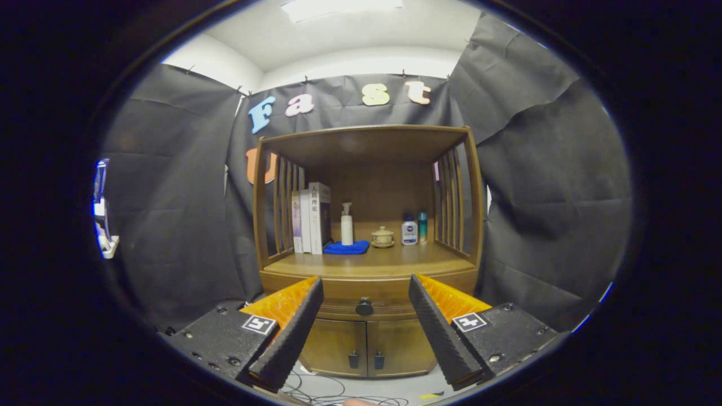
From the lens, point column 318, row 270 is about 418 millimetres away.
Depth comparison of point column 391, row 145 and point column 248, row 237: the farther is point column 248, row 237.
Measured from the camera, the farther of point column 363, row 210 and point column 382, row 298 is point column 363, row 210.
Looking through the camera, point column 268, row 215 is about 981 millimetres away.
